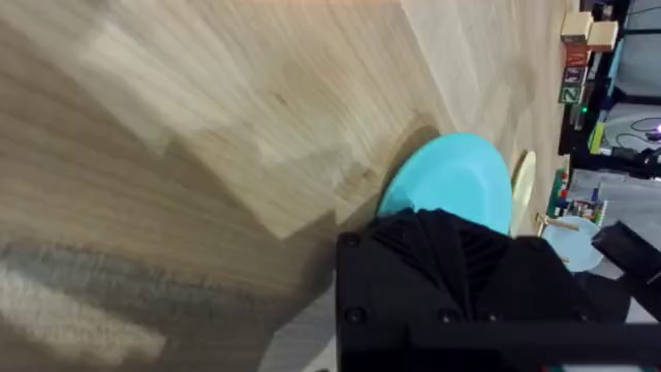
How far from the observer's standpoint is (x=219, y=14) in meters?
0.101

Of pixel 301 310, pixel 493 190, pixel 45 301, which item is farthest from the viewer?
pixel 493 190

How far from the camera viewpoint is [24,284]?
0.079 metres

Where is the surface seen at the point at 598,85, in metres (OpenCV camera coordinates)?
(0.491, -0.189, 0.680)

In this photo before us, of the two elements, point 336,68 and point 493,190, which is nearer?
point 336,68

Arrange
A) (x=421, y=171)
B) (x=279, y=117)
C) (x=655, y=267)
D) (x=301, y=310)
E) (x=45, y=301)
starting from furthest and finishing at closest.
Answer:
(x=655, y=267), (x=421, y=171), (x=301, y=310), (x=279, y=117), (x=45, y=301)

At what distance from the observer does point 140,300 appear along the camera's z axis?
101mm

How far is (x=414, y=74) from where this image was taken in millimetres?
199

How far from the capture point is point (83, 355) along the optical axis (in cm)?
9.1

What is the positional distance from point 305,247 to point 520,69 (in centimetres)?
33.5

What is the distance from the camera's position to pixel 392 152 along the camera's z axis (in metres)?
0.204

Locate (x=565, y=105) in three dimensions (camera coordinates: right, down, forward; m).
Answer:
(0.461, -0.163, 0.728)

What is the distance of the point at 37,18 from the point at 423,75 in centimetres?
17.7

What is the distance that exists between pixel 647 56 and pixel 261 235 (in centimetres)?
291.5

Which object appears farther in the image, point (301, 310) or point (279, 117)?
point (301, 310)

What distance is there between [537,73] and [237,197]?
45.8 centimetres

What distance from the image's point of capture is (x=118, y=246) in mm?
93

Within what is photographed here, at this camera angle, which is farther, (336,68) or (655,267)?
(655,267)

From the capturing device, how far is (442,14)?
21.0cm

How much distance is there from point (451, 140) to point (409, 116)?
3.1 cm

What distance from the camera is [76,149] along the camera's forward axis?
0.081 meters

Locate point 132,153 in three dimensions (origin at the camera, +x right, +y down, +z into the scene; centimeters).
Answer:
(-4.7, -0.9, 9.1)

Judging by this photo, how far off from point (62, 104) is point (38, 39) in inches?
0.49
